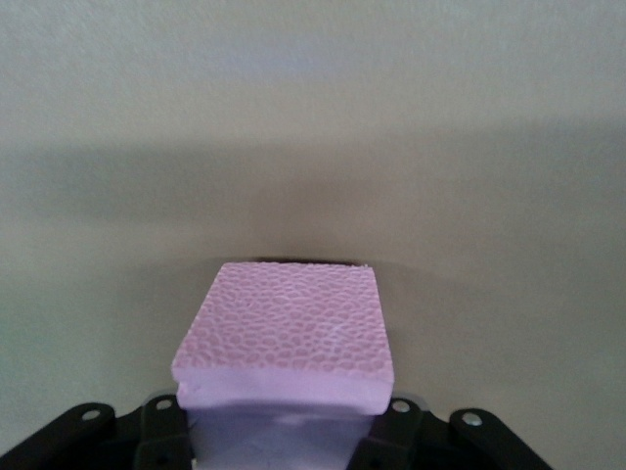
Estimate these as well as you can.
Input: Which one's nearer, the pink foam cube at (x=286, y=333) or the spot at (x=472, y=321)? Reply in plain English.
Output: The pink foam cube at (x=286, y=333) is the nearer one.
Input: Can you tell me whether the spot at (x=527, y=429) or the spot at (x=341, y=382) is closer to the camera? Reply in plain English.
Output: The spot at (x=341, y=382) is in front.
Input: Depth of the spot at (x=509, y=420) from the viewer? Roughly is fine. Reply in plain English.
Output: Approximately 19 centimeters.
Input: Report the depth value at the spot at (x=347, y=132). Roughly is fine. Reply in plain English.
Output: Around 14 centimeters.
